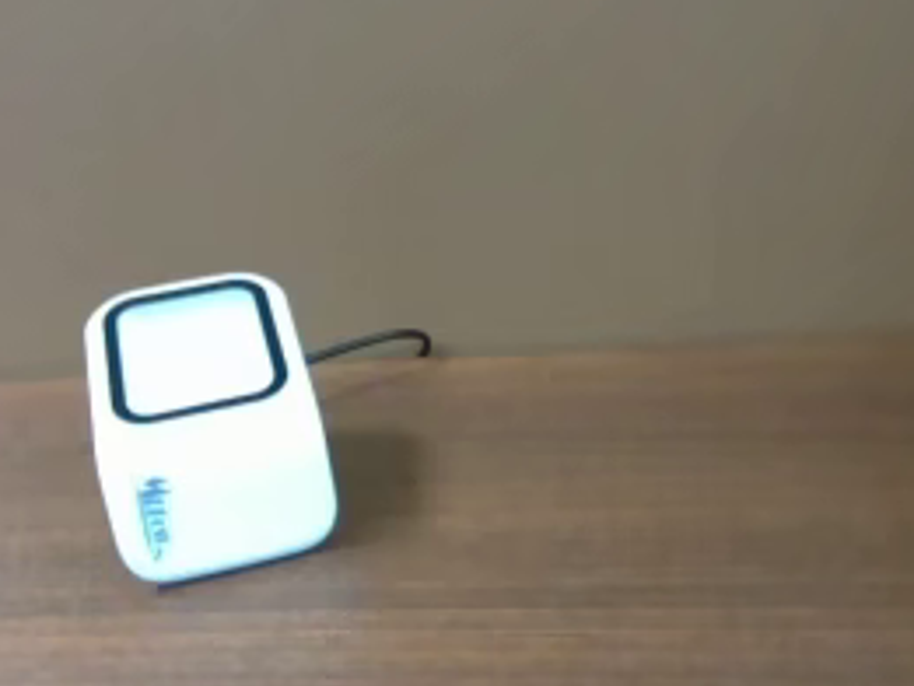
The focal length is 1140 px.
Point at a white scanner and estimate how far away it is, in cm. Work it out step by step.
Position in the image: (211, 453)
Endpoints: (96, 451), (313, 397)
Apparent span = √((313 - 96)² + (451 - 397)²) = 224 px
Physical span ≈ 8.7 cm
Depth = focal length × physical span / apparent span = 1140 × 8.7 / 224 = 44.3 cm
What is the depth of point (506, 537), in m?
0.47
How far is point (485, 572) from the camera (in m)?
0.45
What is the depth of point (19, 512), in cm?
52.5
